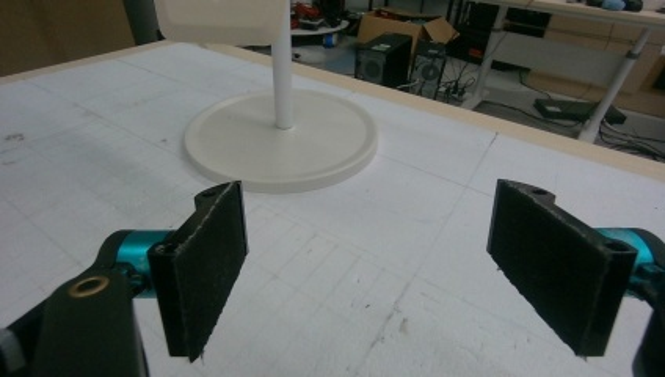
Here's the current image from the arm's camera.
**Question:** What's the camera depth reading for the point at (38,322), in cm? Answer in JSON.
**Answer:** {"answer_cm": 6.0}

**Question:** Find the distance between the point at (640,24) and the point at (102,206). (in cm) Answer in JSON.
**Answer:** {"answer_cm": 152.8}

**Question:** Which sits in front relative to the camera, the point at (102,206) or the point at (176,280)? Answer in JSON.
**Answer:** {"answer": "point at (176,280)"}

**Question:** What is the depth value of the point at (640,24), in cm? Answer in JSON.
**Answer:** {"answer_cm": 109.0}

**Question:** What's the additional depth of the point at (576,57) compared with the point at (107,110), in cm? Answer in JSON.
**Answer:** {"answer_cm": 120.8}

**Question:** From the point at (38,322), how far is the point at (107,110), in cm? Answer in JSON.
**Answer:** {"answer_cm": 44.3}

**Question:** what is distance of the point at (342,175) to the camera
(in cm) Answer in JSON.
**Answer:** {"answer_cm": 31.8}

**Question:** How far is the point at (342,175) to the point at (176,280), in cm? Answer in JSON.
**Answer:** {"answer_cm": 25.7}

